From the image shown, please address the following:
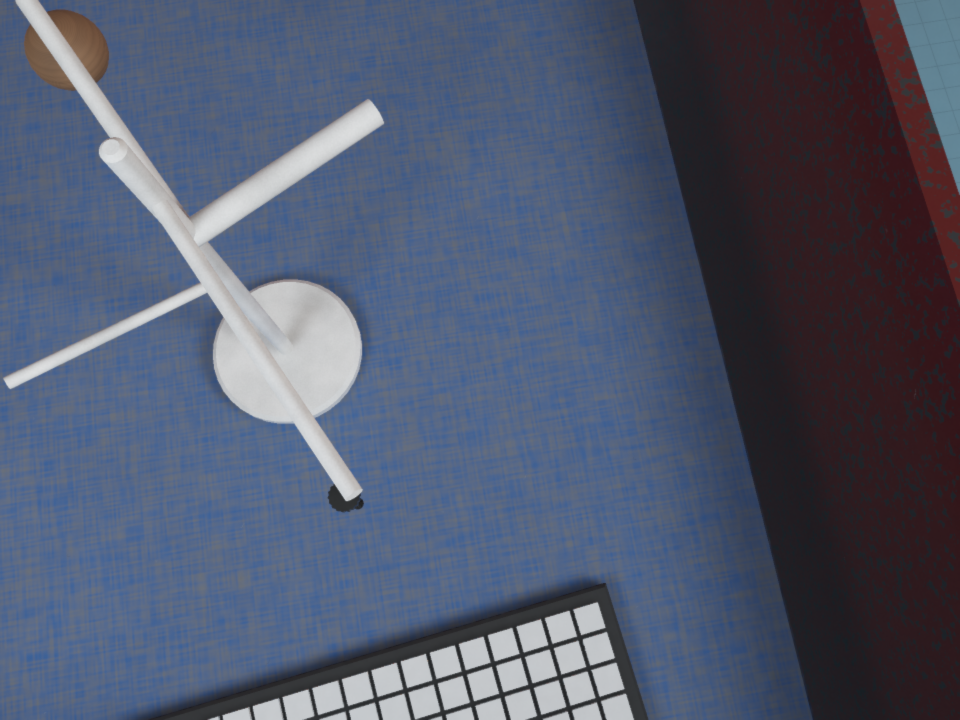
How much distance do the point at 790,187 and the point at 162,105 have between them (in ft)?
1.58

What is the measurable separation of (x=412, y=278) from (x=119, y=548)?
27.1 centimetres

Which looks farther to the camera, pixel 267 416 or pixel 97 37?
pixel 267 416

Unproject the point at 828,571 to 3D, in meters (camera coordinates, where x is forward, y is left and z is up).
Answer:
(0.673, -0.281, -0.171)

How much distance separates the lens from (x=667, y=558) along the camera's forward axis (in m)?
0.56

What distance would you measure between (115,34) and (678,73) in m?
0.52

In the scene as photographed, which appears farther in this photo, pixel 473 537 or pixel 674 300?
pixel 674 300

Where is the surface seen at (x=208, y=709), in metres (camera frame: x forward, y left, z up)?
(0.519, 0.169, -0.218)

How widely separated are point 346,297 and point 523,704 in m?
0.30

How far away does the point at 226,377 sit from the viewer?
571mm

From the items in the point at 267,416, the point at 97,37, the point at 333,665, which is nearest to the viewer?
the point at 97,37

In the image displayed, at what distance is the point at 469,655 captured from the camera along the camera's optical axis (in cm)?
52.4

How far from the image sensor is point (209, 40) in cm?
65.2

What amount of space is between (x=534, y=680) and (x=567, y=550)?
8.5 centimetres

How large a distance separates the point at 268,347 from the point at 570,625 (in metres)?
0.27

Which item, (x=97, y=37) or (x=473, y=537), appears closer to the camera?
(x=97, y=37)

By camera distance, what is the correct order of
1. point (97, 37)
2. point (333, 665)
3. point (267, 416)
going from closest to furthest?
point (97, 37)
point (333, 665)
point (267, 416)

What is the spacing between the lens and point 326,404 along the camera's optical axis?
56.8 cm

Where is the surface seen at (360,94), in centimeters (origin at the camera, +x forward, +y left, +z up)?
(64.0, 9.2, 20.4)

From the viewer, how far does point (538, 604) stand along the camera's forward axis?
0.54 metres

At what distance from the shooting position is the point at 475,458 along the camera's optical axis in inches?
22.51

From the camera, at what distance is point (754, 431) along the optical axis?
2.583ft

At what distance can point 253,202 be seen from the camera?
38.2 centimetres
